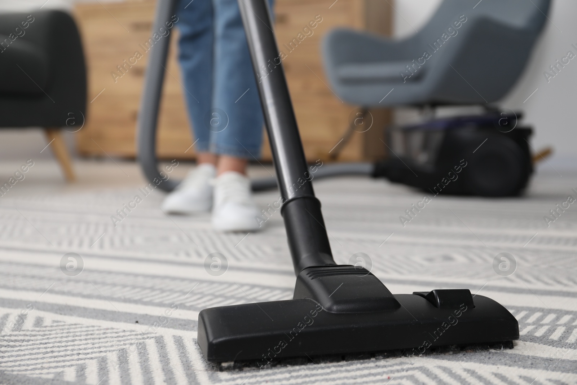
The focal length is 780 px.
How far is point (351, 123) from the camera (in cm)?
249.5
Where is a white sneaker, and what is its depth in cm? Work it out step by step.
Pixel: (233, 204)
Endpoints: (228, 171), (238, 231)
Size in pixels = sqrt((238 - 228)**2 + (231 - 171)**2) = 61 px
Real size ~ 10.2 cm
Depth = focal length * real size / size in pixels = 780 * 10.2 / 61 = 130.4 cm
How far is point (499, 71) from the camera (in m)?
1.916
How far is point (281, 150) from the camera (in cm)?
97.0
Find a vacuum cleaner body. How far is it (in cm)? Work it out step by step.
Pixel: (460, 156)
Endpoints: (375, 164), (529, 154)
Size in pixels = sqrt((529 - 375)**2 + (164 - 154)**2) = 154 px
Real size ~ 34.7 cm
Depth = focal length * real size / size in pixels = 780 * 34.7 / 154 = 175.8 cm
